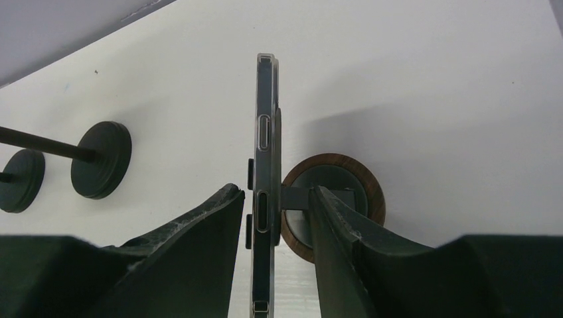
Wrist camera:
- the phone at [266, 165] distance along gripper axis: 0.011m
